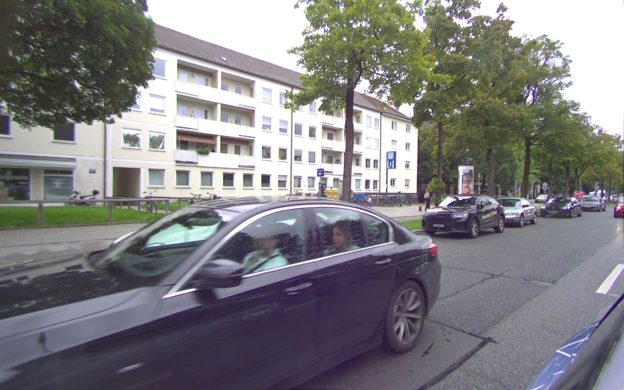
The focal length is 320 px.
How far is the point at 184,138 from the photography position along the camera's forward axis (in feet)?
92.5

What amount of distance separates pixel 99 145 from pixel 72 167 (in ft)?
7.55

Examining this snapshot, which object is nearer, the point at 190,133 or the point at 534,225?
the point at 534,225

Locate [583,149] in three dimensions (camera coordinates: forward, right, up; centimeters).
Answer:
(2407, 2055, 302)

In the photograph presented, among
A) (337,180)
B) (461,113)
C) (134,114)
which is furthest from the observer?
(337,180)

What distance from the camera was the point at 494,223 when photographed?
40.6 ft

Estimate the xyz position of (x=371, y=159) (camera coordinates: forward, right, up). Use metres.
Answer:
(46.39, 9.17, 4.44)

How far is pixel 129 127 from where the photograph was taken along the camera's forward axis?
82.8ft

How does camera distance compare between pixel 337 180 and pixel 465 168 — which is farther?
pixel 337 180

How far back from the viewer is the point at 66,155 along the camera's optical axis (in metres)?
22.6

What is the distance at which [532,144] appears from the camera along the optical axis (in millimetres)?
29711

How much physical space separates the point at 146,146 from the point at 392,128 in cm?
3565

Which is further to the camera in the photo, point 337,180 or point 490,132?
point 337,180

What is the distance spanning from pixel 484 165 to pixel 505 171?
3.38m

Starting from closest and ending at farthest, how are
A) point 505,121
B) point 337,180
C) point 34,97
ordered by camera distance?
1. point 34,97
2. point 505,121
3. point 337,180

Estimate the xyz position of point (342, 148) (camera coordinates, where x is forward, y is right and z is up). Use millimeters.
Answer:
(41867, 4487, 5311)

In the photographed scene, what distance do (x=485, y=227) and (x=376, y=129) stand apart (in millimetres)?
36501

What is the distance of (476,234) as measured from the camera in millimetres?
11377

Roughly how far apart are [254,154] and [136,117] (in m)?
11.2

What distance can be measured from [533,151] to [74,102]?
114 ft

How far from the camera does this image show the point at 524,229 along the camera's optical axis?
13.7 m

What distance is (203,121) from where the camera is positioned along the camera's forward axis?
29147 mm

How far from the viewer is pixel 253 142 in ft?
109
